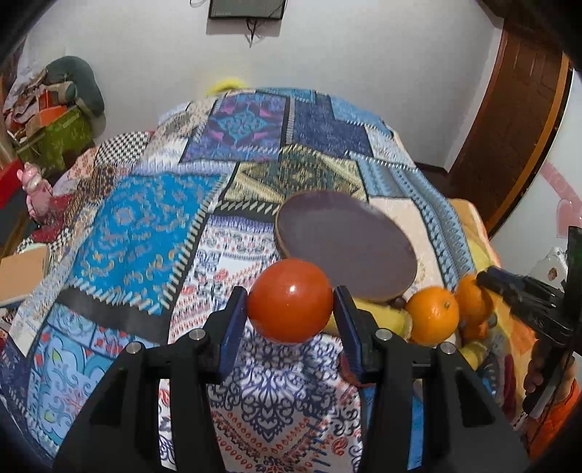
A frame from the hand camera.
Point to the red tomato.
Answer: x=291, y=306
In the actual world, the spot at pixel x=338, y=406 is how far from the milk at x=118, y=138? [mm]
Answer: Can't see any milk
